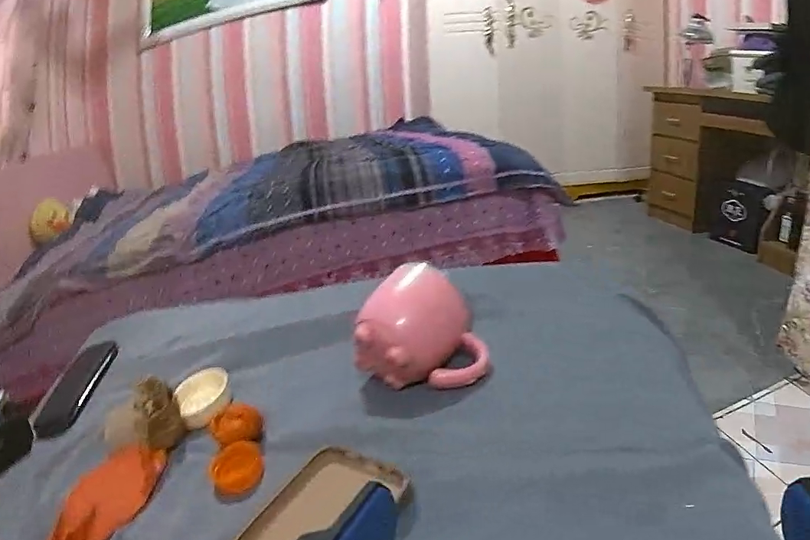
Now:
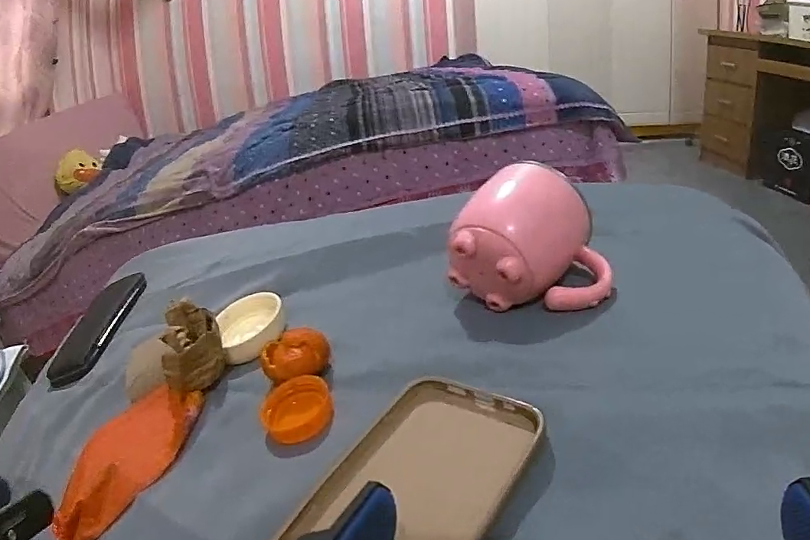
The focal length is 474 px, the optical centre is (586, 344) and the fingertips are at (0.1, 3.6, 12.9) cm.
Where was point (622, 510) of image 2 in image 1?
out of view
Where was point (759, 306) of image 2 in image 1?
[618, 379]
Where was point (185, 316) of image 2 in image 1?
[151, 389]
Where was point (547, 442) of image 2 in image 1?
[413, 497]
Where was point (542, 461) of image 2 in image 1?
[408, 512]
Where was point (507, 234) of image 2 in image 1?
[395, 327]
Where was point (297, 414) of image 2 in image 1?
[236, 471]
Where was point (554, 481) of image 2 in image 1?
[417, 528]
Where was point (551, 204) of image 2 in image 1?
[431, 301]
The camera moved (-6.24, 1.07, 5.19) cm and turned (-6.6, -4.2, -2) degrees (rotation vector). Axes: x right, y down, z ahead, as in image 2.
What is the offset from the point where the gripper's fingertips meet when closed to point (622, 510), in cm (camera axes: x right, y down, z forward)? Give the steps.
In image 1: out of view, so can't triangulate
Estimated depth ≈ 17.4 cm
Right of the camera ≈ 1.4 cm
Down from the camera ≈ 6.4 cm
From the fingertips = (right, down, depth) - fingertips = (1.4, 6.4, 17.4) - (0.1, 3.6, 12.9) = (1.3, 2.8, 4.5) cm
Between the fingers? no
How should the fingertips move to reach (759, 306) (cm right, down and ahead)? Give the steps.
In image 1: (618, 379)
Lens distortion: too large to triangulate
Estimated depth ≈ 28.5 cm
Right of the camera ≈ 11.0 cm
Down from the camera ≈ -2.4 cm
From the fingertips = (right, down, depth) - fingertips = (11.0, -2.4, 28.5) - (0.1, 3.6, 12.9) = (10.9, -6.0, 15.6) cm
Between the fingers? no
